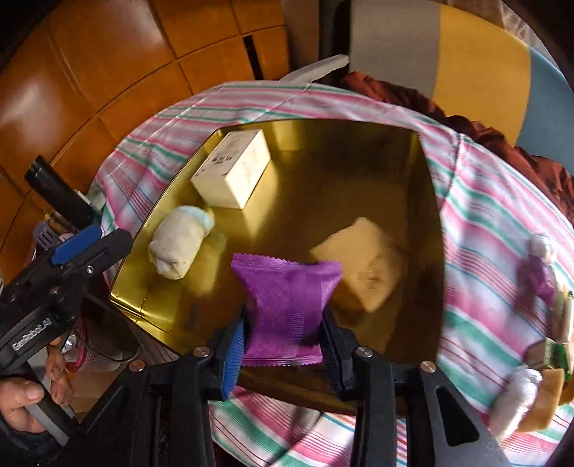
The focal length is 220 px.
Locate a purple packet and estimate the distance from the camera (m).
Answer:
(287, 305), 0.102 m

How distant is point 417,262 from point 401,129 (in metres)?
0.155

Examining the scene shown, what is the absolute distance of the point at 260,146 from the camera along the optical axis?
259mm

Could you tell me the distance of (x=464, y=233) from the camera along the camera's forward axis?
18.5cm

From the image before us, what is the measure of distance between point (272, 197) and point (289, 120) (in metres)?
0.108

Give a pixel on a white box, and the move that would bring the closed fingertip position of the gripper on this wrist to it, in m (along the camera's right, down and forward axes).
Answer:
(233,172), offset (-0.053, -0.119, 0.092)

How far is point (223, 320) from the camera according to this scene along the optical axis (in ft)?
0.627

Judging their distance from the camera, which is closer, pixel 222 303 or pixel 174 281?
pixel 222 303

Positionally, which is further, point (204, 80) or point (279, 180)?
point (204, 80)

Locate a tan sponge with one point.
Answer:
[366,266]

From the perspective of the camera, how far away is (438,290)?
0.119 m

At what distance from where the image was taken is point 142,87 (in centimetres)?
54.1

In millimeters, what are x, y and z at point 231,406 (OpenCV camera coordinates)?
(-43, 131, 149)

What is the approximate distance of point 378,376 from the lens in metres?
0.061

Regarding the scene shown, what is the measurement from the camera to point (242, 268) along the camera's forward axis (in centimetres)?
10.6

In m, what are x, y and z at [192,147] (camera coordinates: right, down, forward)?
(-0.178, -0.202, 0.375)

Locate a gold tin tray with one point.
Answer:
[405,172]

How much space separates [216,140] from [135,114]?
668 mm

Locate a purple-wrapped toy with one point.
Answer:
(538,266)

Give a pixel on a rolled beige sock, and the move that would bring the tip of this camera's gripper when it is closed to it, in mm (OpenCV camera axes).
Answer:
(179, 244), offset (-100, -42, 69)

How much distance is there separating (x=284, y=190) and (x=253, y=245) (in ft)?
0.261

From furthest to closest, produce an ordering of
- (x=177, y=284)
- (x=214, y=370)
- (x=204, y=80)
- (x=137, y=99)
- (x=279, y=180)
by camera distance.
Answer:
(x=204, y=80)
(x=137, y=99)
(x=279, y=180)
(x=177, y=284)
(x=214, y=370)

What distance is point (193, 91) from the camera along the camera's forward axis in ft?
2.380
